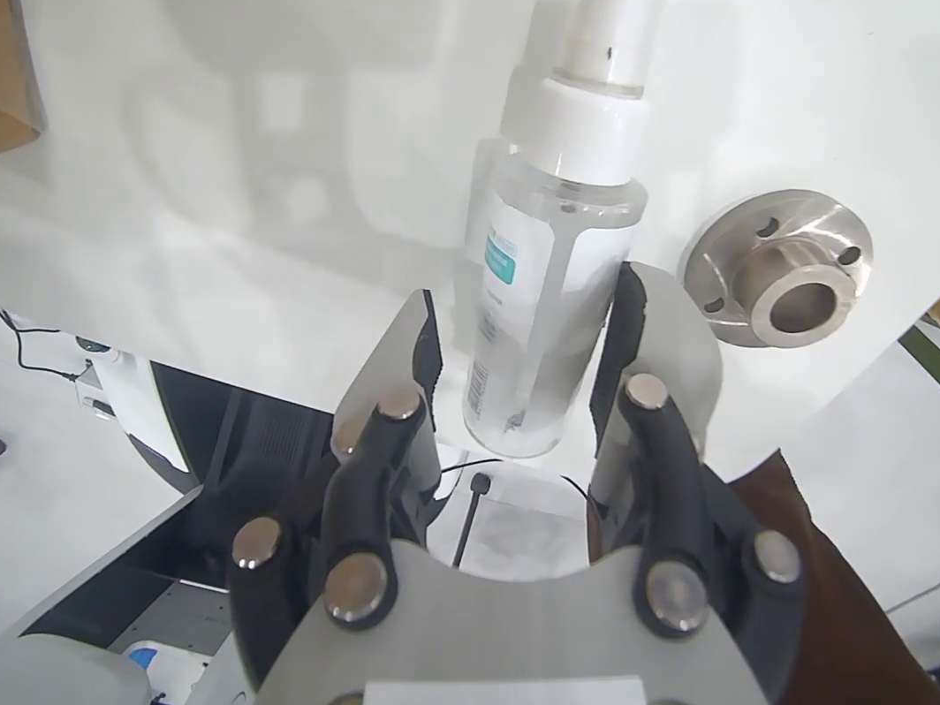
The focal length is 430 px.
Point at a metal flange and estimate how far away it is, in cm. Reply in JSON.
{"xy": [785, 283], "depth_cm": 11.7}
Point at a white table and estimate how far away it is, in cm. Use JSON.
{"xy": [860, 71], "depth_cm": 10.4}
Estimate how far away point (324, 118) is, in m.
0.125
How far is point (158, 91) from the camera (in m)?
0.123
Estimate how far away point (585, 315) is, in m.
0.110
